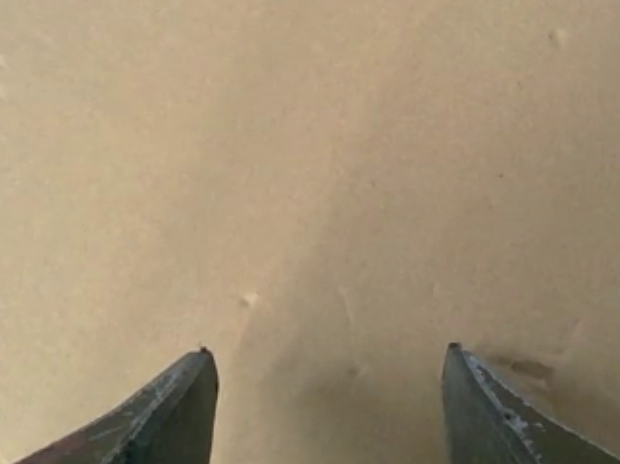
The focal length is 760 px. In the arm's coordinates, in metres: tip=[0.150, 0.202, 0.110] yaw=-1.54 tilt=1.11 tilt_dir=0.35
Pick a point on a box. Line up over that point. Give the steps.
Box: at (303, 112)
Where the gripper would land: (355, 365)
Gap right in the image ≈ -0.020 m
Gap up in the image ≈ 0.061 m
Image right, in the arm's axes = (cos(yaw), sin(yaw)) = (cos(-1.54), sin(-1.54)) = (0.031, -1.000)
Image up, in the arm's axes = (-sin(yaw), cos(yaw)) = (1.000, 0.031)
Move = gap right * image right + gap up * image up = -0.020 * (0.031, -1.000) + 0.061 * (1.000, 0.031) = (0.060, 0.022) m
Goal = tip + move = (0.150, 0.202) + (0.060, 0.022) = (0.210, 0.224) m
Distance to move = sqrt(0.060^2 + 0.022^2) = 0.064 m
Lined up to begin with (within 0.02 m)? 0.064 >= 0.02, so no
